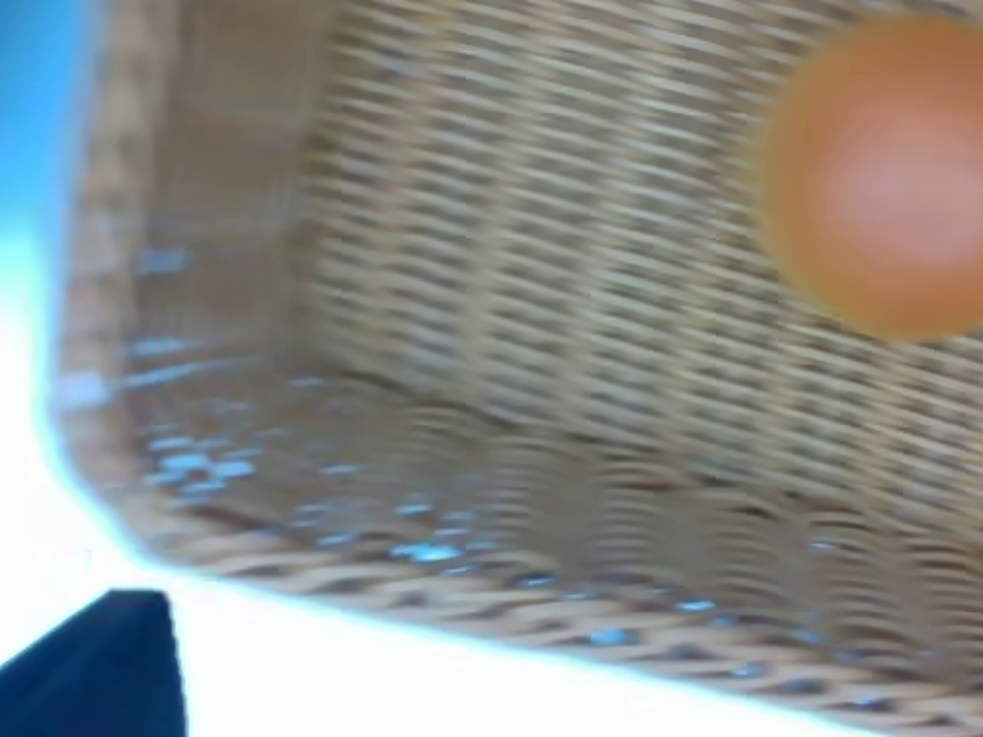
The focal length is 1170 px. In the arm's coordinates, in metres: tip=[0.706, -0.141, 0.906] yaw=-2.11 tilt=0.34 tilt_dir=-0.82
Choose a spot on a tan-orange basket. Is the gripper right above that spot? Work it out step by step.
Tan-orange basket: at (474, 312)
Going straight down, the gripper lands at: (545, 429)
Offset right in the image ≈ -0.016 m
Offset up in the image ≈ 0.027 m
Image right, in the arm's axes = (cos(yaw), sin(yaw)) = (cos(-2.11), sin(-2.11)) = (-0.513, -0.858)
Image up, in the arm's axes = (-sin(yaw), cos(yaw)) = (0.858, -0.513)
Move = offset right * image right + offset up * image up = -0.016 * (-0.513, -0.858) + 0.027 * (0.858, -0.513) = (0.031, 0.000) m
Goal = tip + move = (0.706, -0.141) + (0.031, 0.000) = (0.737, -0.141) m
Length of the move = sqrt(0.031^2 + 0.000^2) = 0.031 m
Lined up (within 0.02 m)? 0.031 >= 0.02, so no
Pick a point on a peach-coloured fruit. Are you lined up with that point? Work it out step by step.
Peach-coloured fruit: at (917, 176)
Going straight down, the gripper lands at: (545, 429)
Offset right in the image ≈ 0.071 m
Offset up in the image ≈ 0.054 m
Image right, in the arm's axes = (cos(yaw), sin(yaw)) = (cos(-2.11), sin(-2.11)) = (-0.513, -0.858)
Image up, in the arm's axes = (-sin(yaw), cos(yaw)) = (0.858, -0.513)
Move = offset right * image right + offset up * image up = 0.071 * (-0.513, -0.858) + 0.054 * (0.858, -0.513) = (0.010, -0.089) m
Goal = tip + move = (0.706, -0.141) + (0.010, -0.089) = (0.716, -0.230) m
Length of the move = sqrt(0.010^2 + (-0.089)^2) = 0.090 m
Lined up (within 0.02 m)? 0.090 >= 0.02, so no
